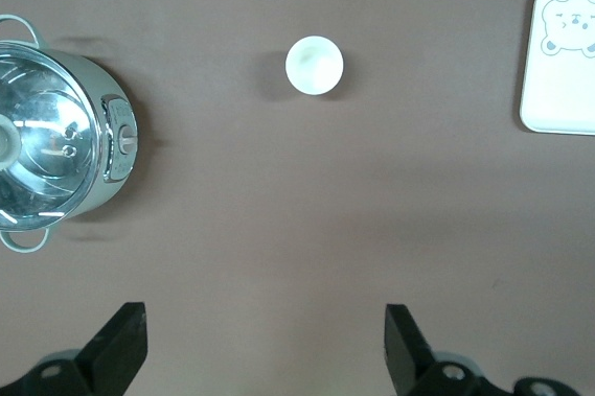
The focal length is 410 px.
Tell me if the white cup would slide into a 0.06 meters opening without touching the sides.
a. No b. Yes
a
